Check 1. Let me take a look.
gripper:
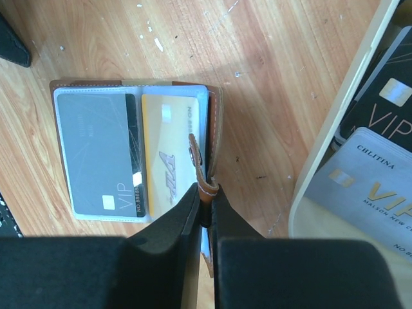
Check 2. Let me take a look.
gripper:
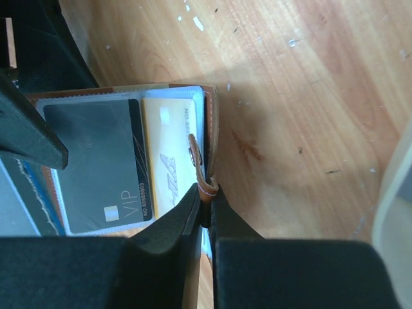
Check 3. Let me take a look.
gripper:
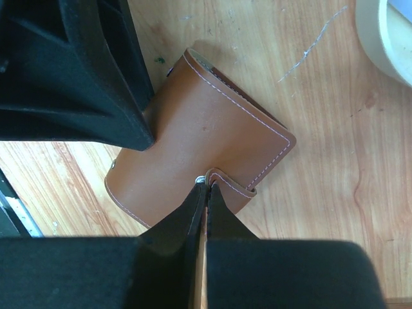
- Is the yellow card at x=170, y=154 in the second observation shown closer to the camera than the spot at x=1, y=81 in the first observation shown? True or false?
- True.
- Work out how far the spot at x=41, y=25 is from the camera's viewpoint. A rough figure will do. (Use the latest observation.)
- 7 cm.
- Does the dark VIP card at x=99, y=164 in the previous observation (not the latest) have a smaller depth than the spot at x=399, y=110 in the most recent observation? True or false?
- False.
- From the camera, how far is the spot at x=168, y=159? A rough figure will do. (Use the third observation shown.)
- 16 cm.
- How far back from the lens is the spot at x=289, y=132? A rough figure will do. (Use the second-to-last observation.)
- 14 cm.
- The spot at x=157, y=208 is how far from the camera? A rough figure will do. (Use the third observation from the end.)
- 19 cm.
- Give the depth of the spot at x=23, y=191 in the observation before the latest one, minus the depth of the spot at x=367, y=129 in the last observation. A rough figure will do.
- 20 cm.
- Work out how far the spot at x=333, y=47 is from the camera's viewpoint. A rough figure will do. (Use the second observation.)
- 12 cm.
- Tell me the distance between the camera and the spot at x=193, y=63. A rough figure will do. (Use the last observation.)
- 13 cm.
